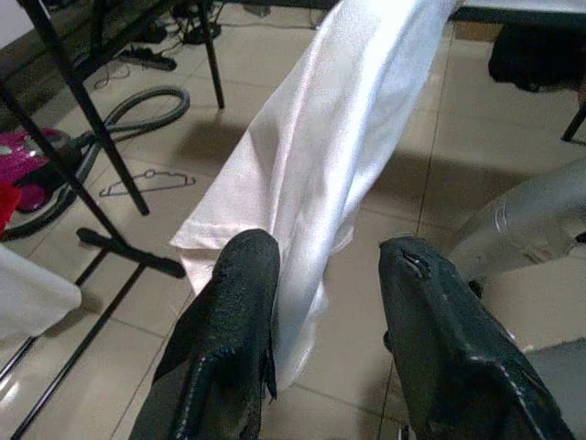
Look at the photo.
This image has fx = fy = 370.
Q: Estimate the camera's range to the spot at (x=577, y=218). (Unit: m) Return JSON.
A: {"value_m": 0.371}
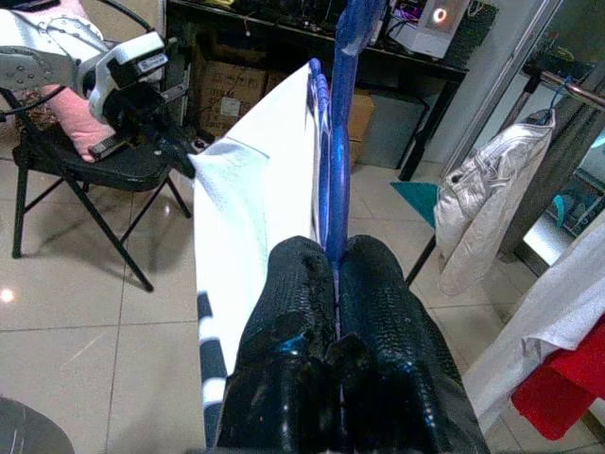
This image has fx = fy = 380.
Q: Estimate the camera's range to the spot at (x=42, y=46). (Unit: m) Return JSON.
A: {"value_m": 0.351}
